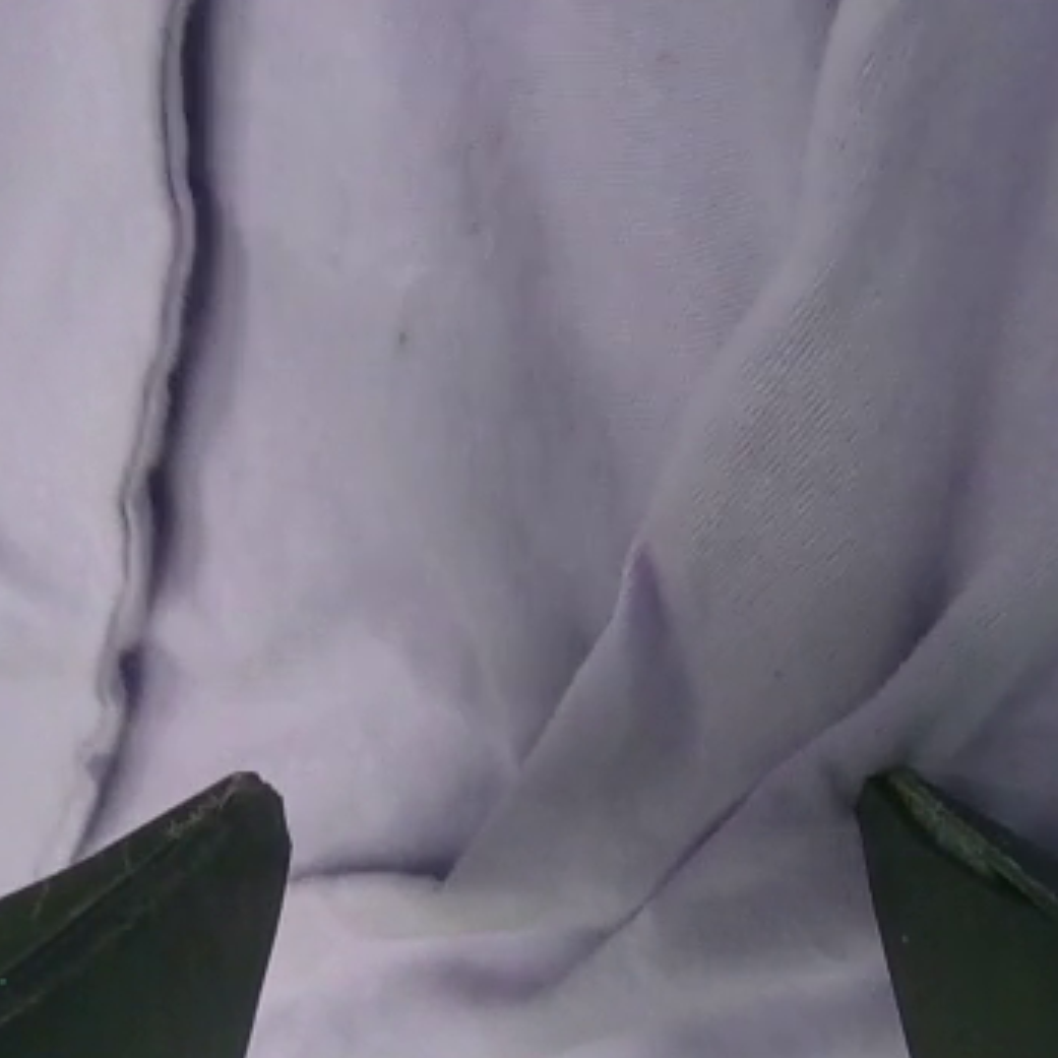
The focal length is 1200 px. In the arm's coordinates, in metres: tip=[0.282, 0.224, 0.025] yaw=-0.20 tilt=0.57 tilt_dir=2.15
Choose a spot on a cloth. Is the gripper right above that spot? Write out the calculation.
Cloth: pixel (779, 355)
Going straight down, the gripper lands at: (604, 759)
Error right in the image ≈ 0.020 m
Error up in the image ≈ 0.054 m
Image right, in the arm's axes = (cos(yaw), sin(yaw)) = (cos(-0.20), sin(-0.20)) = (0.980, -0.199)
Image up, in the arm's axes = (-sin(yaw), cos(yaw)) = (0.199, 0.980)
Move = error right · image right + error up · image up = 0.020 · (0.980, -0.199) + 0.054 · (0.199, 0.980) = (0.030, 0.049) m
Goal = tip + move = (0.282, 0.224) + (0.030, 0.049) = (0.312, 0.273) m
Distance to move = √(0.030² + 0.049²) = 0.057 m
Lined up (within 0.02 m)? 0.057 ≥ 0.02, so no
